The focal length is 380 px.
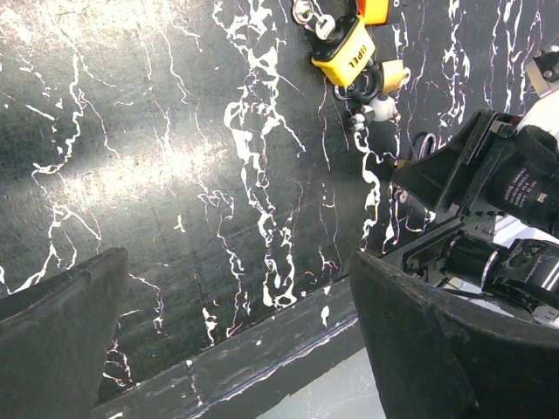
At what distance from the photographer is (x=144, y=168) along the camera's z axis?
0.271 meters

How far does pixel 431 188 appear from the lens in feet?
1.265

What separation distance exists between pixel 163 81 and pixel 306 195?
0.172 metres

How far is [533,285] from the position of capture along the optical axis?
0.437m

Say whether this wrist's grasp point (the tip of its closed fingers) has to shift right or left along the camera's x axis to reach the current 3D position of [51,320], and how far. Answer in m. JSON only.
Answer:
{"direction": "left", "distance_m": 0.038}

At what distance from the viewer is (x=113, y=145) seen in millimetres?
254

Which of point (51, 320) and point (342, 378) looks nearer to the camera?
point (51, 320)

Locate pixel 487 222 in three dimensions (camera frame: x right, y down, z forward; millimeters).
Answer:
(306, 19, 587)

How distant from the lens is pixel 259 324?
0.386 meters

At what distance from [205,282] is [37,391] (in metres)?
0.252

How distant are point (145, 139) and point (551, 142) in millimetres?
323

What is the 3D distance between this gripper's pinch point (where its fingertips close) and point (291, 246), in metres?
0.233

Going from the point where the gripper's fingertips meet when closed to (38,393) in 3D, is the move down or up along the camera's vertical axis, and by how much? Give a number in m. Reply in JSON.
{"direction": "down", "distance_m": 0.023}

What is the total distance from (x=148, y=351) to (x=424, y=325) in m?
0.283

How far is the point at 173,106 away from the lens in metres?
0.272

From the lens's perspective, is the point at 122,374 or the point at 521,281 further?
the point at 521,281

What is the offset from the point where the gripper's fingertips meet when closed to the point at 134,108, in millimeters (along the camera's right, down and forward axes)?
(-85, -90, 108)

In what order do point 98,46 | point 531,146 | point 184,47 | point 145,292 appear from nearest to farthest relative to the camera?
point 98,46 < point 184,47 < point 145,292 < point 531,146

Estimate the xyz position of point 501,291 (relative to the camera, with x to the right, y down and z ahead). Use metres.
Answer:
(0.258, 0.097, 0.463)

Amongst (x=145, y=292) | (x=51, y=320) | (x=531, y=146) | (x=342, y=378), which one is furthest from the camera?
(x=342, y=378)

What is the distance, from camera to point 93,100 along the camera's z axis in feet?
0.786

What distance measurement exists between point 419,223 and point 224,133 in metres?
0.306

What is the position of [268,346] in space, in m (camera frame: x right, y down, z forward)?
(-0.013, 0.147, 0.402)

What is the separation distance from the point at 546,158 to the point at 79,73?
0.350 meters

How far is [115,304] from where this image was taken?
0.132 metres

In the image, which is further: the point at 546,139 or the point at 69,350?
the point at 546,139

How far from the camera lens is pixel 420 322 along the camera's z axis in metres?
0.095
